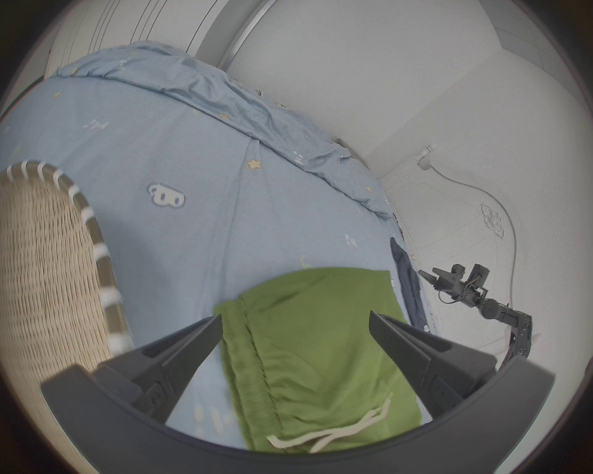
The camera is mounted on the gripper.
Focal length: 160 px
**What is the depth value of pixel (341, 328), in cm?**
Along the camera's viewing axis, pixel (341, 328) is 22.1 cm out.

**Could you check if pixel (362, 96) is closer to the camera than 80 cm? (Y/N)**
N.

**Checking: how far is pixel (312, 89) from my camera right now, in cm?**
In camera coordinates, pixel (312, 89) has a depth of 98.7 cm.

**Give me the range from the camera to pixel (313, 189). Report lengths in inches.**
From the viewpoint of this photo, pixel (313, 189) is 16.7 in away.

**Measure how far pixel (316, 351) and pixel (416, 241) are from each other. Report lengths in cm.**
The actual distance between pixel (316, 351) and pixel (416, 241) is close to 104.2 cm.

